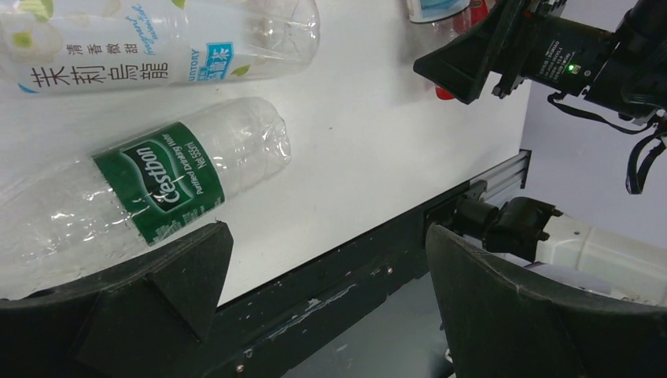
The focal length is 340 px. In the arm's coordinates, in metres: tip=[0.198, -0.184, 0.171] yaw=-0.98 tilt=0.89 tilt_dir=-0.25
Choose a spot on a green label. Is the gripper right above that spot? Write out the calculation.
Green label: pixel (158, 169)
Spot straight below the gripper: (223, 177)
Error right in the picture ~ -0.038 m
Error up in the picture ~ 0.012 m
Picture right, in the arm's axes = (cos(yaw), sin(yaw)) = (cos(-0.98), sin(-0.98)) = (0.557, -0.830)
Picture up, in the arm's axes = (-sin(yaw), cos(yaw)) = (0.830, 0.557)
Move = error right * picture right + error up * picture up = -0.038 * (0.557, -0.830) + 0.012 * (0.830, 0.557) = (-0.011, 0.038) m
Target = tip + move = (0.198, -0.184) + (-0.011, 0.038) = (0.187, -0.146) m
Length of the move = sqrt((-0.011)**2 + 0.038**2) = 0.040 m
Lined up (within 0.02 m)? 0.040 >= 0.02, so no
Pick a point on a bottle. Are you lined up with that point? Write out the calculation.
Bottle: pixel (98, 209)
Spot straight below the gripper: (223, 177)
Error right in the picture ~ -0.070 m
Error up in the picture ~ -0.006 m
Picture right, in the arm's axes = (cos(yaw), sin(yaw)) = (cos(-0.98), sin(-0.98)) = (0.557, -0.830)
Picture up, in the arm's axes = (-sin(yaw), cos(yaw)) = (0.830, 0.557)
Move = error right * picture right + error up * picture up = -0.070 * (0.557, -0.830) + (-0.006) * (0.830, 0.557) = (-0.044, 0.055) m
Target = tip + move = (0.198, -0.184) + (-0.044, 0.055) = (0.154, -0.129) m
Length of the move = sqrt((-0.044)**2 + 0.055**2) = 0.070 m
Lined up (within 0.02 m)? 0.070 >= 0.02, so no
